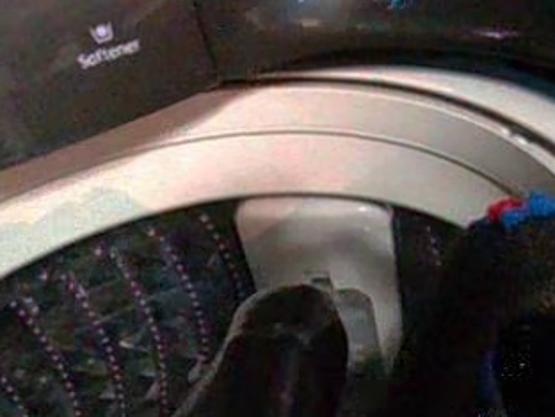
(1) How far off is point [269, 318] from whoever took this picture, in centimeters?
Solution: 9.2 centimeters
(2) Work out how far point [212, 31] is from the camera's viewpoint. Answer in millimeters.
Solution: 323 millimeters
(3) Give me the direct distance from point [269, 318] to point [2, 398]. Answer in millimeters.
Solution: 431 millimeters
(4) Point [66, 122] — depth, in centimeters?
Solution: 30.5 centimeters
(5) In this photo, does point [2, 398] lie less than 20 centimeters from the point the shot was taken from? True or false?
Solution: false
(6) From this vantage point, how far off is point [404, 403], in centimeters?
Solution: 9.1 centimeters
